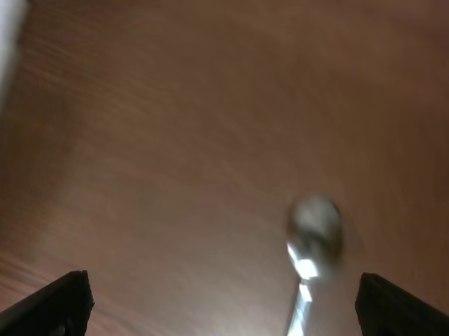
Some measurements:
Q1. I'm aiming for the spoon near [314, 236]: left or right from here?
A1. right

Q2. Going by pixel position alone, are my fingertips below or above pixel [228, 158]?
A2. below

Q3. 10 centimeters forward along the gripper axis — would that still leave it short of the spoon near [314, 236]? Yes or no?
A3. yes

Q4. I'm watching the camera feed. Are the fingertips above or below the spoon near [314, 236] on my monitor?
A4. below

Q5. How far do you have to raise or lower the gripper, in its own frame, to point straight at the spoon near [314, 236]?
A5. 8.4 centimeters down

